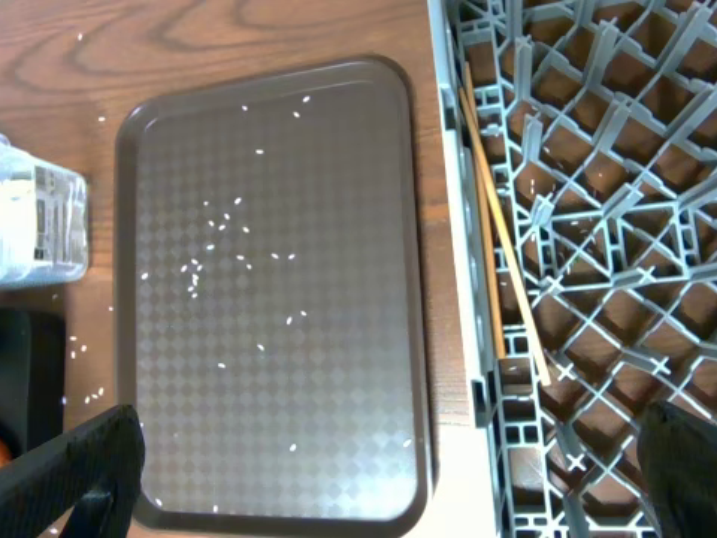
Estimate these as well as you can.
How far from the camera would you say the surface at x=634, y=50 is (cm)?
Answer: 35.5 cm.
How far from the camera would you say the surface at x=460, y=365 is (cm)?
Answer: 38.9 cm.
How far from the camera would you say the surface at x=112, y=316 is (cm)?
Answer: 50.0 cm.
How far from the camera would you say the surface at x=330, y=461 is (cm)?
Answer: 41.5 cm.
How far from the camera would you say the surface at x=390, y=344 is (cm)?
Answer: 40.8 cm.
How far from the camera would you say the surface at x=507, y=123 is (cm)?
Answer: 38.5 cm.
